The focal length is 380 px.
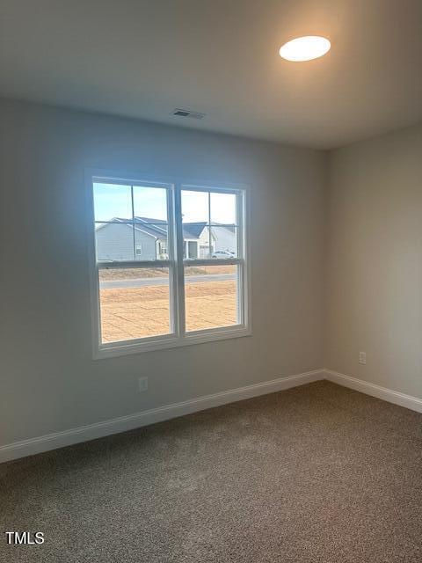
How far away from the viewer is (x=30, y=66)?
2.14m

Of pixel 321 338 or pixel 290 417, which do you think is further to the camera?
pixel 321 338

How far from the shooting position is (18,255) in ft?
8.79

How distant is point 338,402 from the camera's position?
12.1ft

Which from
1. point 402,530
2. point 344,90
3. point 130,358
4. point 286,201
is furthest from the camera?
point 286,201

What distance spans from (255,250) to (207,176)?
87cm

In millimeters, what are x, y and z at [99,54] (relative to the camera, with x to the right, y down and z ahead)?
(-600, -1220, 2025)

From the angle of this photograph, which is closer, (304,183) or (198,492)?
(198,492)

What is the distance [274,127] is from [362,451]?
8.96ft

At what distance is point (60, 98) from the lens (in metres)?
2.59

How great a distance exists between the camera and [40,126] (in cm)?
271

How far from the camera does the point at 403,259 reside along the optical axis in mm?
3516

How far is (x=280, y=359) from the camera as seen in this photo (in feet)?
13.3

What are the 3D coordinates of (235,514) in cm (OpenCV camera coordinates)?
(14, 131, 212)

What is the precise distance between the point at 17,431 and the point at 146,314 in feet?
4.24

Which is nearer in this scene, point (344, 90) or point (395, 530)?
point (395, 530)

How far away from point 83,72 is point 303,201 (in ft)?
8.53

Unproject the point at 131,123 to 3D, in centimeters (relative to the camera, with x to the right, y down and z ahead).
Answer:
(-65, -129, 308)

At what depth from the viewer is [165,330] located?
11.1 feet

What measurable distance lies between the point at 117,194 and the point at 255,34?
1.68m

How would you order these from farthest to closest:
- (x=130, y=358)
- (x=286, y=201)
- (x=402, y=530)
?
(x=286, y=201), (x=130, y=358), (x=402, y=530)

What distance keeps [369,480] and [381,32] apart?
8.46 feet

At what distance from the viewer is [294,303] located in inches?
162
